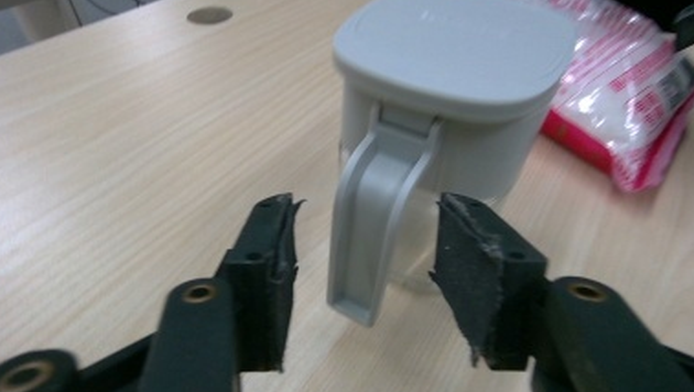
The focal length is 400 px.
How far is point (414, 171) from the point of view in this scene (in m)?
0.120

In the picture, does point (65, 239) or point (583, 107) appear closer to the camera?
point (65, 239)

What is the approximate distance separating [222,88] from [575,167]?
0.887ft

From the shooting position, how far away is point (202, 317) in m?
0.062

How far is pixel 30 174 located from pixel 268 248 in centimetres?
25.4

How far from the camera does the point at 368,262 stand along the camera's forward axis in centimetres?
13.6

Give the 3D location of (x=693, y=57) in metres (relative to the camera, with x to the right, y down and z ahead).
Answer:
(0.325, -0.130, 0.381)

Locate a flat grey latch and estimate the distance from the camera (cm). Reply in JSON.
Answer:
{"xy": [378, 220], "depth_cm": 12.4}

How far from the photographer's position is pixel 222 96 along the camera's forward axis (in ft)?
1.039

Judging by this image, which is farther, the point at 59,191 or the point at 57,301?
the point at 59,191

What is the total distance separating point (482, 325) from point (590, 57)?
25.2 centimetres

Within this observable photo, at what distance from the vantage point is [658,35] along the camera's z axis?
0.268m

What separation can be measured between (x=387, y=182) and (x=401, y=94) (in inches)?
1.04

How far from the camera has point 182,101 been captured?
311 millimetres

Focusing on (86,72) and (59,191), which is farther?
(86,72)

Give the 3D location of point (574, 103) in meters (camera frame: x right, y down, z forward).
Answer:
(0.146, -0.059, 0.258)

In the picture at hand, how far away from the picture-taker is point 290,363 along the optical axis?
170 millimetres

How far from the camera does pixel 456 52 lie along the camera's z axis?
130mm
